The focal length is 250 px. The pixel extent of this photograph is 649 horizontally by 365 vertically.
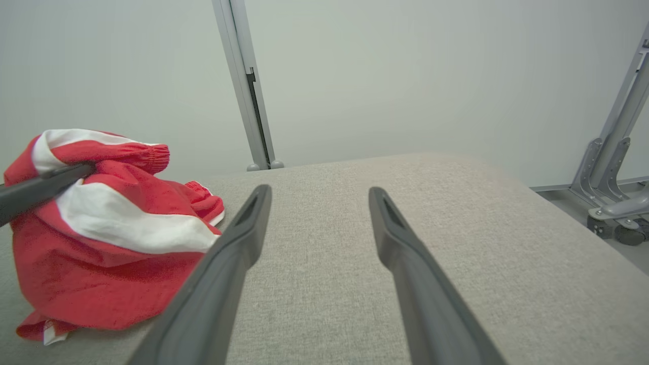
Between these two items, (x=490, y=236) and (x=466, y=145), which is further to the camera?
(x=466, y=145)

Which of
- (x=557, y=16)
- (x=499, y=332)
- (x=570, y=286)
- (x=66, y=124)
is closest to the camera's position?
(x=499, y=332)

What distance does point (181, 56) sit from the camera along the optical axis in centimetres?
56.3

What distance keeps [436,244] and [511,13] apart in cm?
61.9

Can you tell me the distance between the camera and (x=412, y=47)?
57.6cm

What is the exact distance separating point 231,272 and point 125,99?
74.9 centimetres

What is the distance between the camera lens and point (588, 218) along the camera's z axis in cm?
61.8

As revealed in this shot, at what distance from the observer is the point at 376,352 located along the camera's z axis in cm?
16.3

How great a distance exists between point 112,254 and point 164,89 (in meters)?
0.570

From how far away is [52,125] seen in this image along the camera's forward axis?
626 millimetres

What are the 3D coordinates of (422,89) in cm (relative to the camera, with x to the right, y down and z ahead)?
(25.6, -22.9, 62.7)

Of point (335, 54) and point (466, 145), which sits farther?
point (466, 145)

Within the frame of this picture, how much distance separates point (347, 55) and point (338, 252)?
50.1 centimetres

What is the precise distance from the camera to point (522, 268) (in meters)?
0.205

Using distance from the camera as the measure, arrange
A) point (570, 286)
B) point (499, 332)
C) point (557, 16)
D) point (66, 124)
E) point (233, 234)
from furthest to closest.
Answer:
point (66, 124) → point (557, 16) → point (570, 286) → point (499, 332) → point (233, 234)

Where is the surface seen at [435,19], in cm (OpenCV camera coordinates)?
(25.4, -36.2, 54.4)

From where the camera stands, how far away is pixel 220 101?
0.619m

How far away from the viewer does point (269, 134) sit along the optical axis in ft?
2.209

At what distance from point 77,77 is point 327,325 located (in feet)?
2.627

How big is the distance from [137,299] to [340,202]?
21.6cm

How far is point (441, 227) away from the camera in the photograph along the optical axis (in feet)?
0.844

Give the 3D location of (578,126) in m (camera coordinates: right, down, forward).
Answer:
(0.744, -0.154, 0.681)

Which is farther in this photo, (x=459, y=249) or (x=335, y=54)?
(x=335, y=54)
